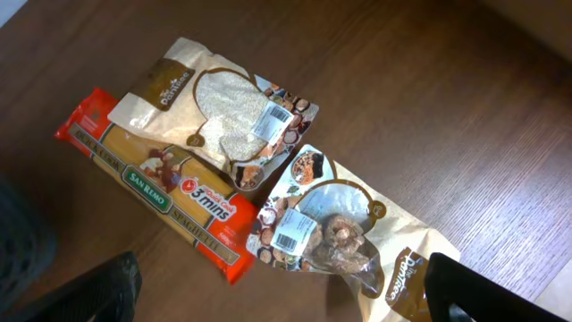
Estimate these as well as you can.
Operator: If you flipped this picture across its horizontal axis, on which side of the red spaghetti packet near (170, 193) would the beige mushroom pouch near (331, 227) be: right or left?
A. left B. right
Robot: B
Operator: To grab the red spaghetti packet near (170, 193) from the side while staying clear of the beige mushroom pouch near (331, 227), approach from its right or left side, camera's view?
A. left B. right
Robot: A
